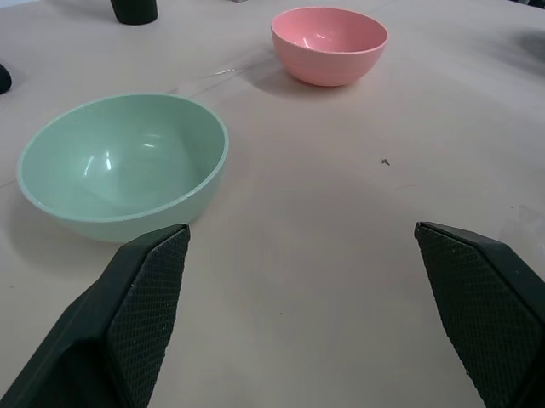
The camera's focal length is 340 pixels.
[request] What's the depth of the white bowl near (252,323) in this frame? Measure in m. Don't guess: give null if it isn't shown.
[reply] null
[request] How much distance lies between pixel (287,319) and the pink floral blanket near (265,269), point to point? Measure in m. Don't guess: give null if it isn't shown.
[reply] null
